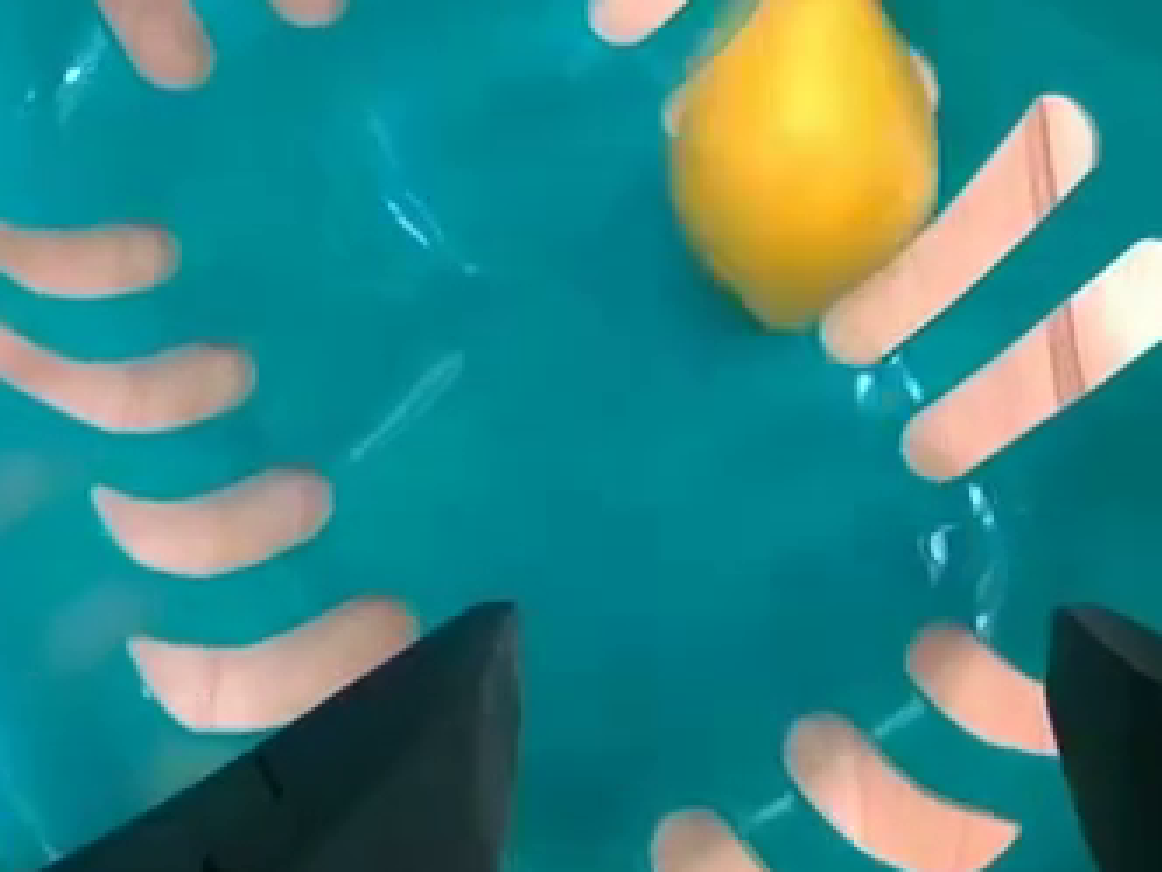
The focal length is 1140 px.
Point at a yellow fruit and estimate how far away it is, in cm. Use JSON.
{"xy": [799, 131], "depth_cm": 17.6}
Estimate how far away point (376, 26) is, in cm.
21.6
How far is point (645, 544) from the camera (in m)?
0.20
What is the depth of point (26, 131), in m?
0.18
